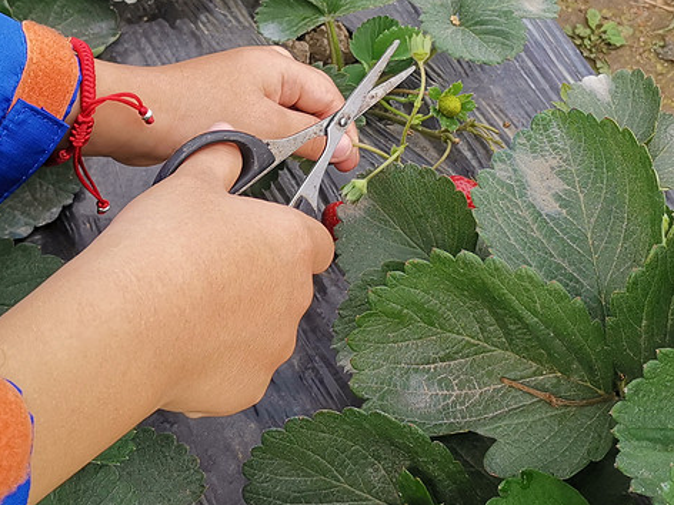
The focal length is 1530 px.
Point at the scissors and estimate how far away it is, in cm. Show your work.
Location: (289, 147)
Edges: (153, 181), (411, 73)
Span in the image = sqrt((411 - 153)^2 + (181 - 73)^2) = 280 px
Actual span: about 13.6 cm
Distance from the camera = focal length * actual span / span in the image = 1530 * 13.6 / 280 = 74.3 cm
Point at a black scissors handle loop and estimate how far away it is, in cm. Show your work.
Location: (246, 147)
Edges: (159, 167), (274, 154)
Span in the image = sqrt((274 - 159)^2 + (167 - 154)^2) = 116 px
Actual span: about 5.4 cm
Distance from the camera = focal length * actual span / span in the image = 1530 * 5.4 / 116 = 71.2 cm
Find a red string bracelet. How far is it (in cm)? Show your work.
Location: (89, 120)
Edges: (86, 43), (99, 211)
Span in the image = sqrt((99 - 86)^2 + (211 - 43)^2) = 169 px
Actual span: about 8.5 cm
Distance from the camera = focal length * actual span / span in the image = 1530 * 8.5 / 169 = 77.0 cm
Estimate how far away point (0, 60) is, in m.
0.73
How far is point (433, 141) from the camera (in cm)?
89.0
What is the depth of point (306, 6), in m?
0.88
